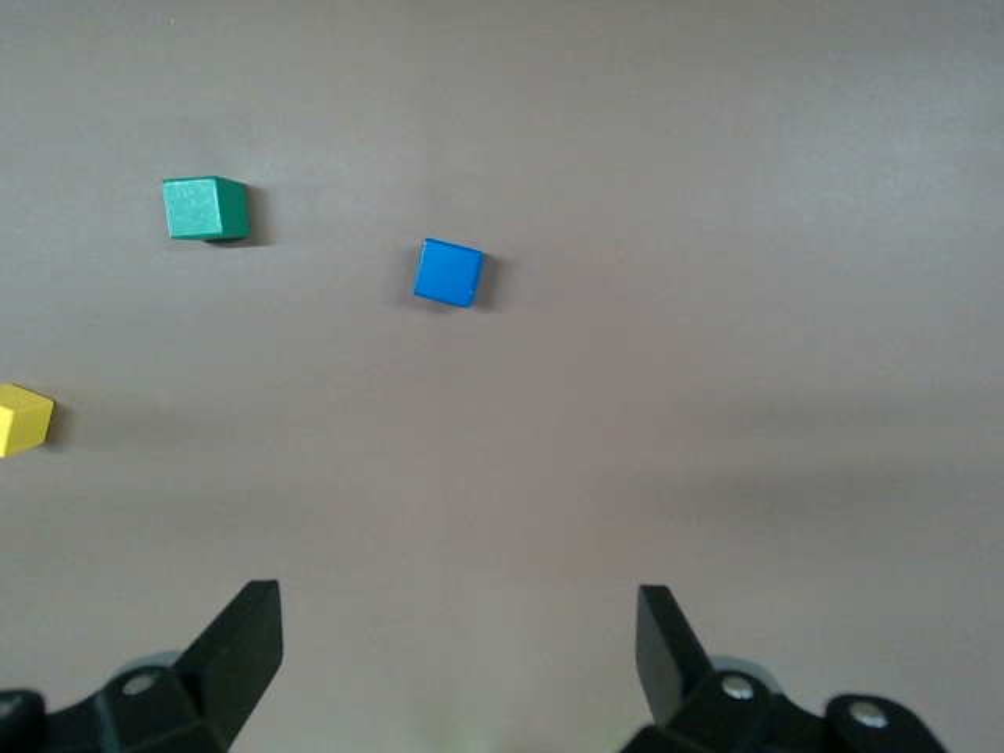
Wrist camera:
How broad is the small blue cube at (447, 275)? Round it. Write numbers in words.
Five centimetres
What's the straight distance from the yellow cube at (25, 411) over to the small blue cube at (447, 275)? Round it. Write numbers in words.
Forty-two centimetres
